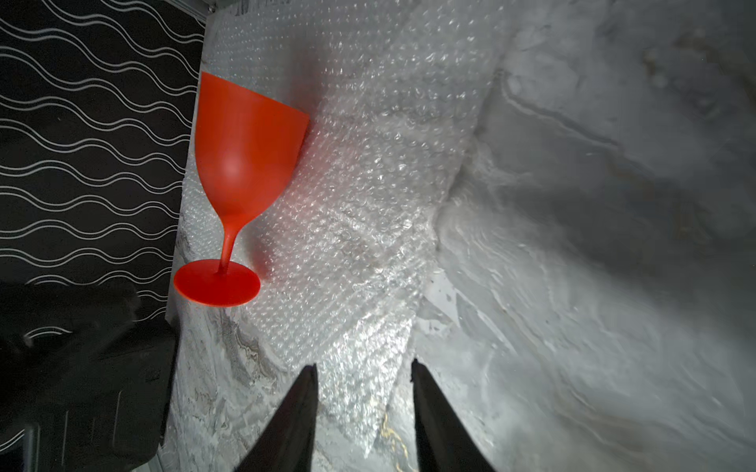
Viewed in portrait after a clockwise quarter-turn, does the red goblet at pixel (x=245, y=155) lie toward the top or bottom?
top
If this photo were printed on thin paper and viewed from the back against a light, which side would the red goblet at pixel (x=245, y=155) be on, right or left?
right
